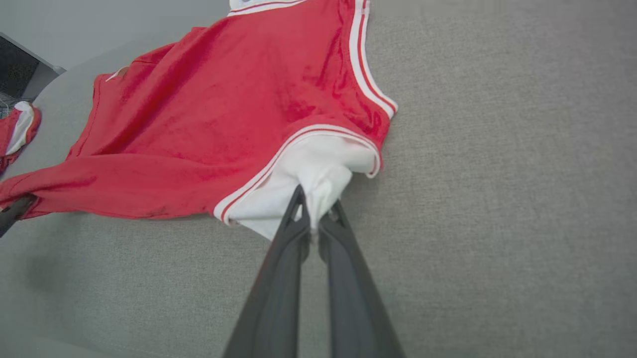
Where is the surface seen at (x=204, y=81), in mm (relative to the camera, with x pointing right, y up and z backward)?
(-133, 112, -287)

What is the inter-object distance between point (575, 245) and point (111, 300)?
1.285 ft

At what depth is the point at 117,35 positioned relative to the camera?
739 mm

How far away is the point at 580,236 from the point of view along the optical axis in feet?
0.479

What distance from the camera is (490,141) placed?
181 mm

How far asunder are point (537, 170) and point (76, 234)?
1.514ft

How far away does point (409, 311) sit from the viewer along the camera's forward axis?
0.533ft

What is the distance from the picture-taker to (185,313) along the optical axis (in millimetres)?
208

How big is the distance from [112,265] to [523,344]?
35.7 centimetres

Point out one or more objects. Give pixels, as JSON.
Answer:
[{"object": "white sleeve", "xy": [318, 174]}]

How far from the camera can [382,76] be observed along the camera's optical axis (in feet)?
0.746

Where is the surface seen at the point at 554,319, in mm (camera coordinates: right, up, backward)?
(144, -88, -138)

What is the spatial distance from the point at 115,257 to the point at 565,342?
1.245ft

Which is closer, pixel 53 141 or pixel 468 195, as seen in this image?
pixel 468 195

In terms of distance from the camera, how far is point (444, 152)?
18.7 cm

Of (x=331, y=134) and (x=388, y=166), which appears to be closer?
(x=331, y=134)

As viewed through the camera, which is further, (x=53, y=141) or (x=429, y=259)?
(x=53, y=141)

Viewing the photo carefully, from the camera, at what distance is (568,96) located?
0.177m
